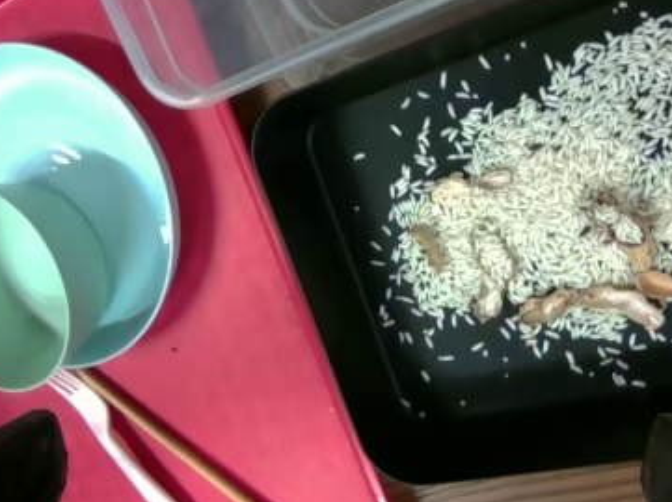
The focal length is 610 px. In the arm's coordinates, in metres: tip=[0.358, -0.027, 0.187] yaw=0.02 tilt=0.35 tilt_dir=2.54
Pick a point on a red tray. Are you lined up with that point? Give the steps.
Red tray: pixel (224, 370)
Where the gripper would land: (477, 207)
Gap right in the image ≈ -0.135 m
Gap up in the image ≈ -0.103 m
Image right, in the arm's axes = (cos(yaw), sin(yaw)) = (cos(0.02), sin(0.02)) = (1.000, 0.020)
Image up, in the arm's axes = (-sin(yaw), cos(yaw)) = (-0.020, 1.000)
Move = gap right × image right + gap up × image up = -0.135 × (1.000, 0.020) + (-0.103) × (-0.020, 1.000) = (-0.133, -0.106) m
Goal = tip + move = (0.358, -0.027) + (-0.133, -0.106) = (0.225, -0.133) m
Distance to move = √((-0.133)² + (-0.106)²) = 0.170 m
Lined up (within 0.02 m)? 0.170 ≥ 0.02, so no
